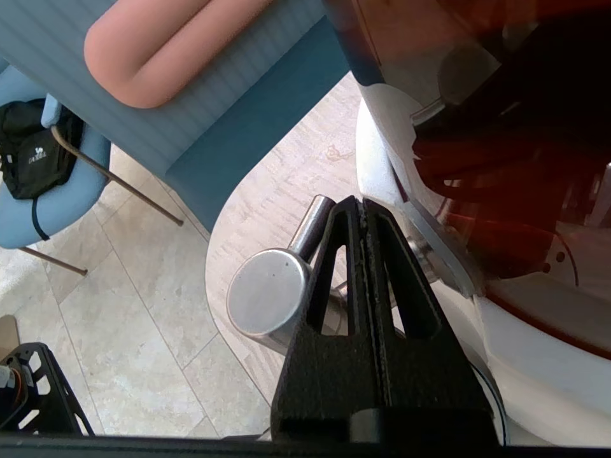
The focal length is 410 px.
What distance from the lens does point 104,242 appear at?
192.0cm

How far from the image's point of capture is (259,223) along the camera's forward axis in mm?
468

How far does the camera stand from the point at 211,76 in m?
1.048

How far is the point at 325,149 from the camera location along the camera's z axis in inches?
18.34

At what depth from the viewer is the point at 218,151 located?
1.032 meters

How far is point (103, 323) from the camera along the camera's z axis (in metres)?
1.671

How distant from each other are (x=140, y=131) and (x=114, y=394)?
98.5 centimetres

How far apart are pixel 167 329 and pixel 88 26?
100.8 cm

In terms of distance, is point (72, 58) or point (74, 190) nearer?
point (72, 58)

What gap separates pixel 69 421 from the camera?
572 millimetres

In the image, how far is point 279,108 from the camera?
988mm

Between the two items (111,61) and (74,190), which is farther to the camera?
(74,190)

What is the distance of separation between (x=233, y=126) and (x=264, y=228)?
25.87 inches

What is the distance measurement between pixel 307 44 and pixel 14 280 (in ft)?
6.644

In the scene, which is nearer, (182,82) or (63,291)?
(182,82)

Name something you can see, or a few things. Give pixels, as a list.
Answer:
- steel tap (267, 292)

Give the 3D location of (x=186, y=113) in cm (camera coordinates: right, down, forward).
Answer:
(-30.7, -29.9, 106.3)

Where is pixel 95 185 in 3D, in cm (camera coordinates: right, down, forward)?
(-69.7, -14.6, 137.9)
